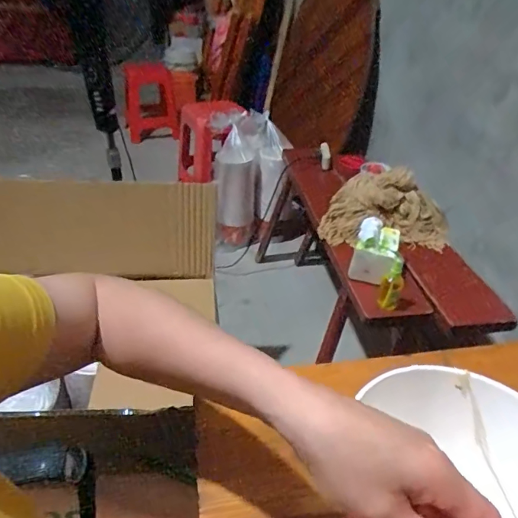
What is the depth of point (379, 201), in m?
1.077
